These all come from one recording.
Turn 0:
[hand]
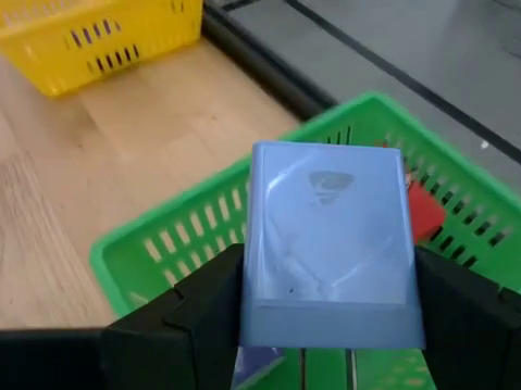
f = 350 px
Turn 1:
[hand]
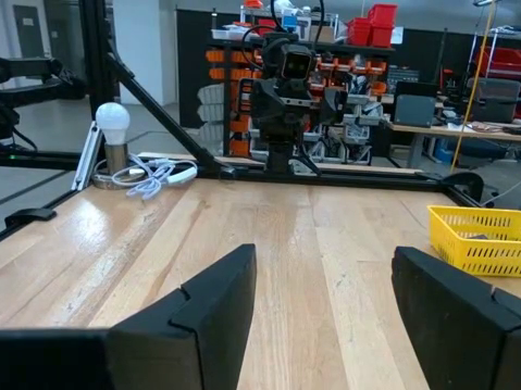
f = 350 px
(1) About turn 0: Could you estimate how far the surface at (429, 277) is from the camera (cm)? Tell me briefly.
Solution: About 8 cm.
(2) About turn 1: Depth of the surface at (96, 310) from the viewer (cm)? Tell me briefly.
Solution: 35 cm, roughly.
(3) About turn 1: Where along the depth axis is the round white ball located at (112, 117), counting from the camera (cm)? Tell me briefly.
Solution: Around 65 cm.
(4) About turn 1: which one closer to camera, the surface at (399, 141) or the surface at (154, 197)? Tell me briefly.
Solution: The surface at (154, 197) is the nearer one.
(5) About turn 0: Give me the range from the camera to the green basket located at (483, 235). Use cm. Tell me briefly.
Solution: The depth is 14 cm.
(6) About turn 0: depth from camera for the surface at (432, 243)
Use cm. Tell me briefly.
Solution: About 17 cm.
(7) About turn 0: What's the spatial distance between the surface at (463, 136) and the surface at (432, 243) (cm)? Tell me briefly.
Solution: Close to 139 cm.
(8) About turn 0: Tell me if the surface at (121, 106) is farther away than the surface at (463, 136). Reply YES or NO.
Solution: NO
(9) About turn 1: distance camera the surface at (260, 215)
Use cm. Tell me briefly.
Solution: Somewhere near 59 cm.
